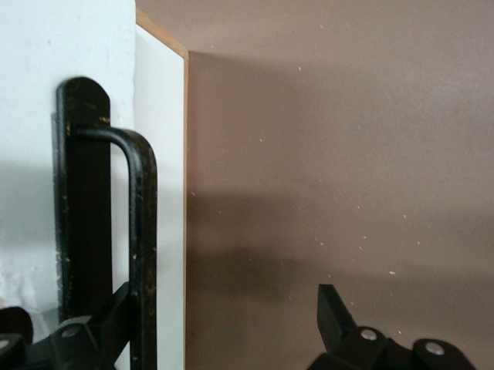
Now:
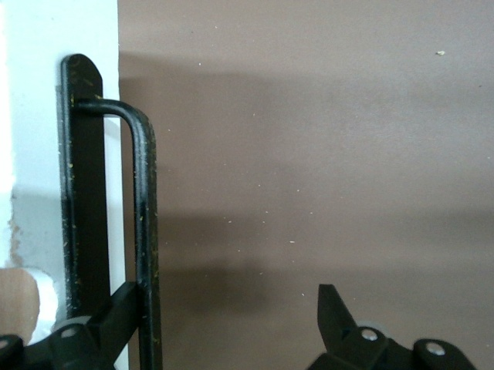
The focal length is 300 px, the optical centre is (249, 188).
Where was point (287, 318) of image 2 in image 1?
hidden
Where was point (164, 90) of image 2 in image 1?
[257, 97]
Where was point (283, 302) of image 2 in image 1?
hidden
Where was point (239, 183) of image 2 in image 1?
[336, 202]
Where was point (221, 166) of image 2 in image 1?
[316, 183]
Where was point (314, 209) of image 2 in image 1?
[423, 239]
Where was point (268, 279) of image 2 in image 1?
[361, 311]
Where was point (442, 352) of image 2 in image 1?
on the gripper
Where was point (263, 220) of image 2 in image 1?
[360, 245]
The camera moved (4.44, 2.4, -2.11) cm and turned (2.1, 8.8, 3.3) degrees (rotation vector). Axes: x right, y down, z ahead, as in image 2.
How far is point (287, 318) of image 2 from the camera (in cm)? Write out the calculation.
Match in image 1: hidden, so can't triangulate
Depth ≈ 28.7 cm
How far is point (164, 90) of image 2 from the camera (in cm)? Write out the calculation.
Match in image 1: (257, 97)
Lens distortion: small
Corrected for the turn = (257, 97) rotated by (-2.1, -8.8, -3.3) degrees = (206, 109)
Parallax in x = 206 - 164 = 42 px
Pixels from centre = 206 - 249 = -43 px
Depth = (focal length * move right - pixels from centre * move ahead) / parallax = (300 * 4.44 - (-43) * (-2.11)) / 42 = (1332 - 90.73) / 42 = 1241.27 / 42 = 29.6 cm
